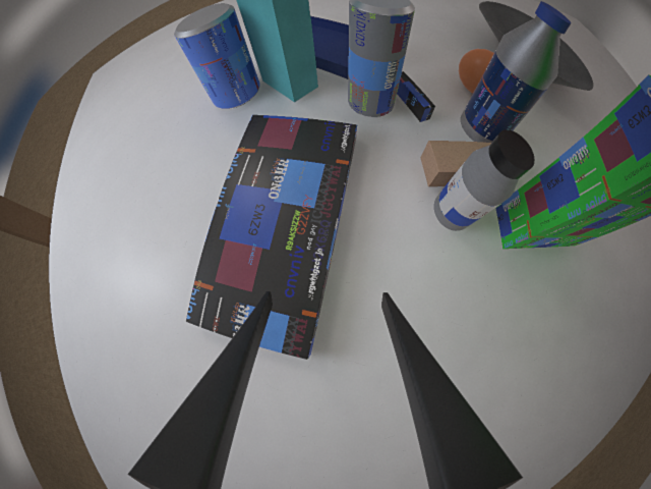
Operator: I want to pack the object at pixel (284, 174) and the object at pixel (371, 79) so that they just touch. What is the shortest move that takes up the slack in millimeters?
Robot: 31
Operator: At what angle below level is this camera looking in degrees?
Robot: 76
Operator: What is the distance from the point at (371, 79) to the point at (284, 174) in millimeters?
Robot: 121
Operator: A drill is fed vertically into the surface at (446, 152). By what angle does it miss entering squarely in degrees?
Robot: 0
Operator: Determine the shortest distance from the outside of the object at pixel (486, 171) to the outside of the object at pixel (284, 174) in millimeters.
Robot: 86
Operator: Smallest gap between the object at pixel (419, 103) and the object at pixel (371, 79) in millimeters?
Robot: 12
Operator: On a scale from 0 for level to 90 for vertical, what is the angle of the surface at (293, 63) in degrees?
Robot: 90
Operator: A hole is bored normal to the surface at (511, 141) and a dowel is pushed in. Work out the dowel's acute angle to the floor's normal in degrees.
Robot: 0
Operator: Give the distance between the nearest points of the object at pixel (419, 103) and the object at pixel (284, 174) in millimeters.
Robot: 78
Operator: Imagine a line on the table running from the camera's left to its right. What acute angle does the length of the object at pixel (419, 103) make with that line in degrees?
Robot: 66
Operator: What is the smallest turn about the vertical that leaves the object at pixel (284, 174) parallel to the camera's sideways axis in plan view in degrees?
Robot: 78
